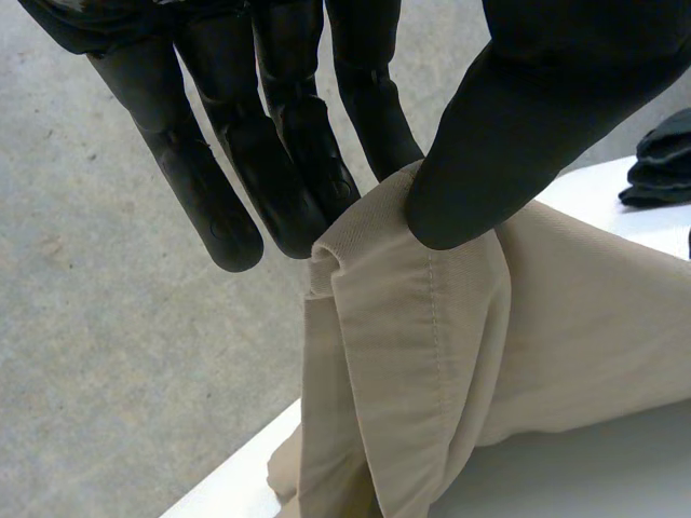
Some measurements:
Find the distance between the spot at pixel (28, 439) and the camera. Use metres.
0.573 metres
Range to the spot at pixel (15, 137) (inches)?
22.5 inches
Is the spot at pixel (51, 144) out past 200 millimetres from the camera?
yes
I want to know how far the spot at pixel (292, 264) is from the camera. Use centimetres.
71.8 centimetres
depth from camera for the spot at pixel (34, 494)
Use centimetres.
57.5 centimetres
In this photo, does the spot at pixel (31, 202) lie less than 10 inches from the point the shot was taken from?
no
